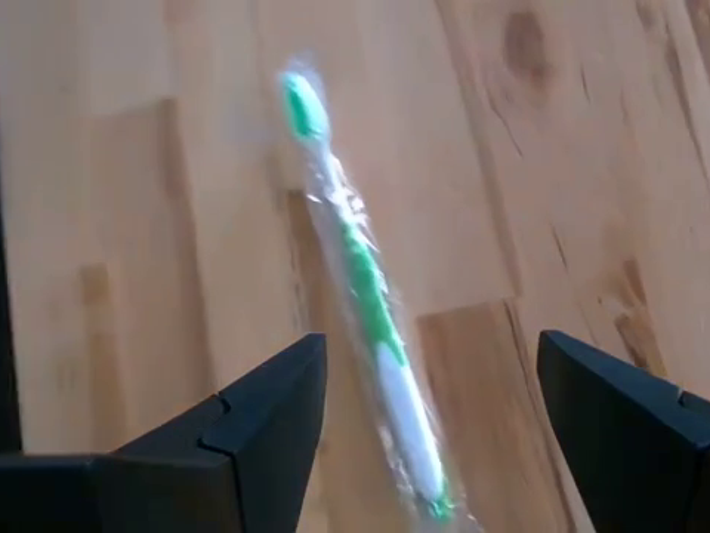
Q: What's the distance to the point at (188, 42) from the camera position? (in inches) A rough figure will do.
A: 9in
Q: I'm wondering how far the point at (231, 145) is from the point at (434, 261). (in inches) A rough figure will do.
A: 4in
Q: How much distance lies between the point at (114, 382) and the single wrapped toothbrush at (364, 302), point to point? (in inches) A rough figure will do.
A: 5in
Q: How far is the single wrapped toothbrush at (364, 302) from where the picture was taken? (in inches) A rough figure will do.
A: 8in
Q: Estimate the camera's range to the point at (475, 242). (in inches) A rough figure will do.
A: 7in
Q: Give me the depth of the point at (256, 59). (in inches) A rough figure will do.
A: 9in
